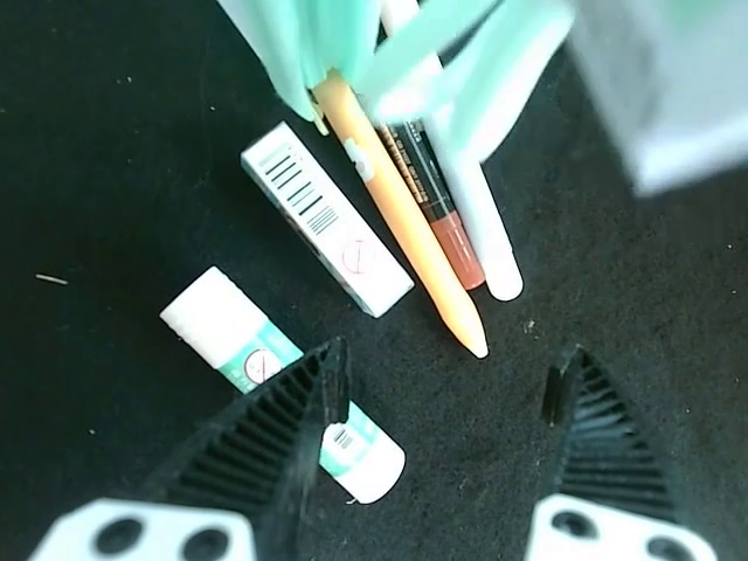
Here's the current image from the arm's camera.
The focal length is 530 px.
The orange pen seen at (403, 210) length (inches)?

Somewhere around 4.2 inches.

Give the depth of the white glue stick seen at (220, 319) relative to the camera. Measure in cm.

The camera is 15.6 centimeters from the white glue stick seen at (220, 319).

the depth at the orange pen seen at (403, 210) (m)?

Somewhere near 0.171 meters.

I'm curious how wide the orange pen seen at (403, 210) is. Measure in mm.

Around 11 millimeters, I'd say.

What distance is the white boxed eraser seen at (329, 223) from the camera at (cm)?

About 16.1 centimeters from the camera.

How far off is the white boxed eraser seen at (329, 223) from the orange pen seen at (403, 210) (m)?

0.026 meters

